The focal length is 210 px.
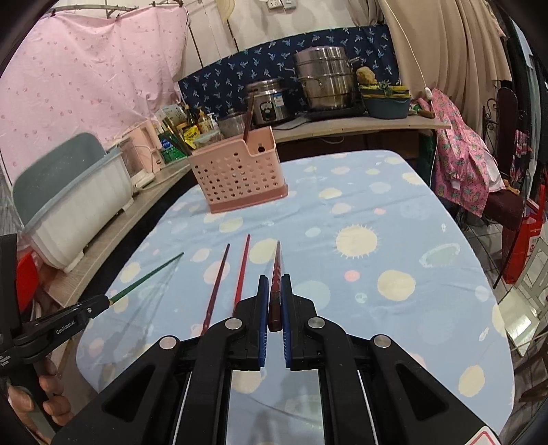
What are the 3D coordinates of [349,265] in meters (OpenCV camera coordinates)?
(0.096, 0.046, 0.261)

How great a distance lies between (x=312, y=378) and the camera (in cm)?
16.5

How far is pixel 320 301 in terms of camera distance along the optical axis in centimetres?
23.3

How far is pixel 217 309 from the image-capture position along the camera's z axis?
263mm

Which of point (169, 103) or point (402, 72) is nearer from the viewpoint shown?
point (402, 72)

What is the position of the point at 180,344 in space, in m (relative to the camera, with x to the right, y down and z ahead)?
(-0.033, 0.040, 0.062)

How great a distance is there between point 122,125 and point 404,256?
1.204 metres

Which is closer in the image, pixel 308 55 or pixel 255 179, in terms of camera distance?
pixel 255 179

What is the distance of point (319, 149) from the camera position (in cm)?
85.8

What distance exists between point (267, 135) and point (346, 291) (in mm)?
351

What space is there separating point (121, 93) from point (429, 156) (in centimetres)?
156.4

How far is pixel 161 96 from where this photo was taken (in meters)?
1.029

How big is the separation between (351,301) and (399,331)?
6.8 cm

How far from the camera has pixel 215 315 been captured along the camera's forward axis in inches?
10.08

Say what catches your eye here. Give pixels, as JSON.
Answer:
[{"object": "dark red patterned chopstick", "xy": [277, 263]}]

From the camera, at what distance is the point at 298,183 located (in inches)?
19.00

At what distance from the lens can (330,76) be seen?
743 mm

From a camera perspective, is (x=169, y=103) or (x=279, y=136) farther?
(x=169, y=103)
